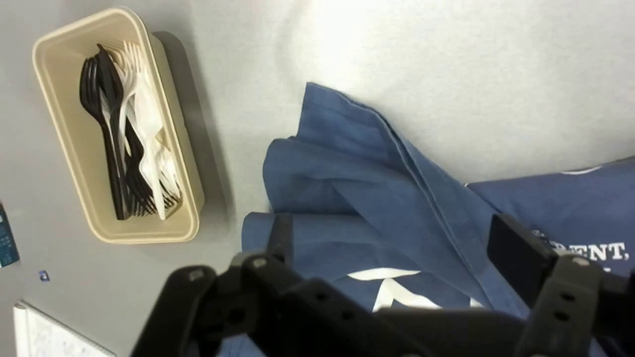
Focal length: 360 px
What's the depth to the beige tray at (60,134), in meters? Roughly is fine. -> It's roughly 0.39 m from the lens.
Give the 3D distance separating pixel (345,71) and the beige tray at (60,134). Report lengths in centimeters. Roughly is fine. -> About 31 cm apart.
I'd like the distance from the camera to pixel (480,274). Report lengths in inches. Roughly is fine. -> It's 11 in away.
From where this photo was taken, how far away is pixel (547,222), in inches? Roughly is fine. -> I'd estimate 11 in.
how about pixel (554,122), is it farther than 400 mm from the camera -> No
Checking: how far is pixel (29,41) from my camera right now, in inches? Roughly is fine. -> That's 17 in.
